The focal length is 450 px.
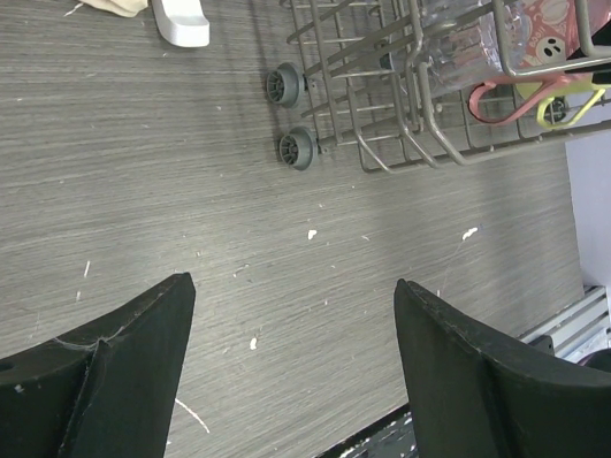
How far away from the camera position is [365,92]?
44.1 centimetres

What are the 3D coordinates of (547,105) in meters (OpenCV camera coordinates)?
(0.299, -0.153, 0.560)

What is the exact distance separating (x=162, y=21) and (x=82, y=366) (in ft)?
0.974

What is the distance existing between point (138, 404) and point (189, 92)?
278 millimetres

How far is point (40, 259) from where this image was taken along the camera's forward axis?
0.272 meters

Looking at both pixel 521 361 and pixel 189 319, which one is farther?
pixel 189 319

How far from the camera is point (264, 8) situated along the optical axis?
0.379m

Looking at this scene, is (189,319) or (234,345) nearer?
(189,319)

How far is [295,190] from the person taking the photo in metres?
0.387

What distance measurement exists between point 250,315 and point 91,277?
122 mm

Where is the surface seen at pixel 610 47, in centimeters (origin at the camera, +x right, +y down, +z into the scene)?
(21.0, -12.5, 31.1)

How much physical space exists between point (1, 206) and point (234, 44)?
207mm

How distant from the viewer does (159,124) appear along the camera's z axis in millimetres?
320

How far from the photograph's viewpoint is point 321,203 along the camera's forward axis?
15.91 inches

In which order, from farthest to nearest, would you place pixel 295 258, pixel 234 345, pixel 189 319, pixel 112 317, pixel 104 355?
pixel 295 258 > pixel 234 345 > pixel 189 319 > pixel 112 317 > pixel 104 355

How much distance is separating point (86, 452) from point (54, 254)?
0.771 ft

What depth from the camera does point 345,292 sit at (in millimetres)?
415

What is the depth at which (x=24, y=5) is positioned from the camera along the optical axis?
274mm

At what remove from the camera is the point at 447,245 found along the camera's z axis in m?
0.507

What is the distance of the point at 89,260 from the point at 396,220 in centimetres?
29.1

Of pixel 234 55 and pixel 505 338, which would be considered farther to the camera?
pixel 234 55

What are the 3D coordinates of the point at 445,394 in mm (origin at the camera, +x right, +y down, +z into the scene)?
(31, 36, 99)

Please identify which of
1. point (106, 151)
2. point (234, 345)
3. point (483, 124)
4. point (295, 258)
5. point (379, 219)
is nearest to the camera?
point (106, 151)
